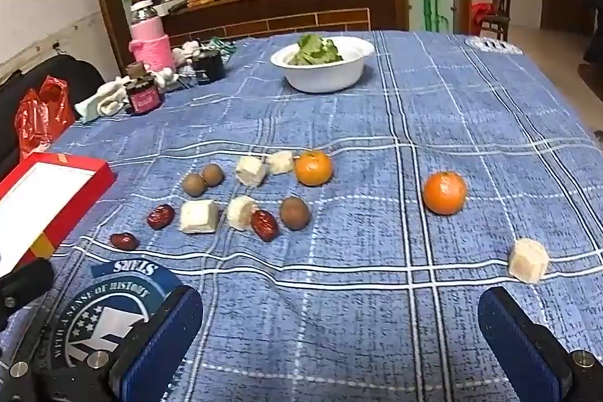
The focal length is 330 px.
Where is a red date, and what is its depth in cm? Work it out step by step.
Location: (265, 226)
Opposite edges: (254, 212), (275, 238)
Span in pixels = √((275 - 254)² + (238 - 212)²) = 33 px
True span ≈ 2.6 cm
Distance from the camera = focal length · true span / span in pixels = 330 · 2.6 / 33 = 26.0 cm
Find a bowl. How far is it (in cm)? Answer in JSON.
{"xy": [334, 75], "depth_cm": 42.7}
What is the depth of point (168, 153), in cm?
36.6
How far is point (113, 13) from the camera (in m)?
1.288
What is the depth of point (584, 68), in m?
2.456
